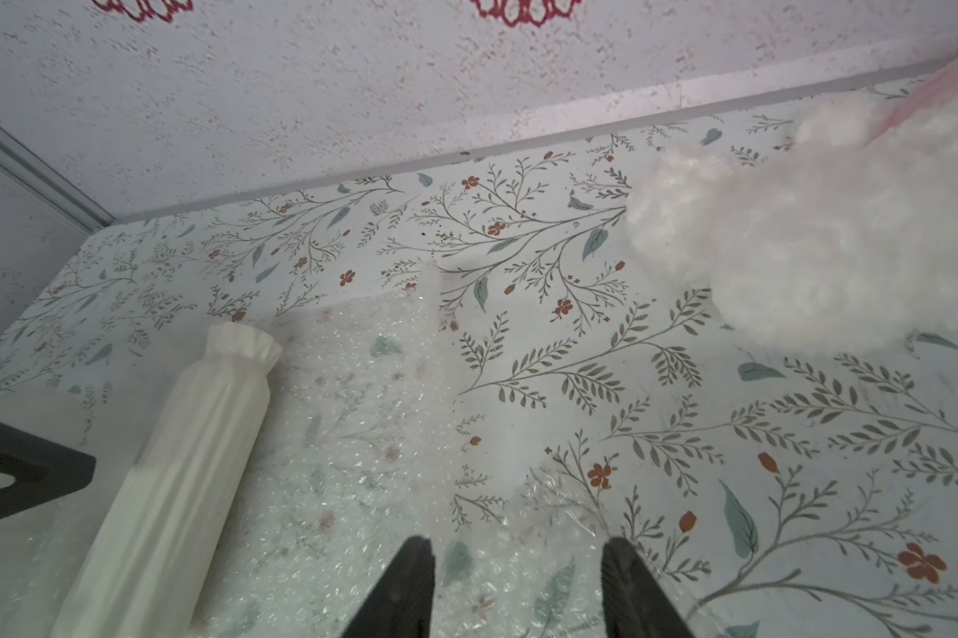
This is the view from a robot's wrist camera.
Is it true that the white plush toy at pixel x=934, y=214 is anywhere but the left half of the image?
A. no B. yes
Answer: B
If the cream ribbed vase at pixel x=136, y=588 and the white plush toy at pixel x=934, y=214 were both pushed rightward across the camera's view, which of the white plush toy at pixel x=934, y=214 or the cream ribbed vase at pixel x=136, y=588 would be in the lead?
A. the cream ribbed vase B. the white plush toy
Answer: B
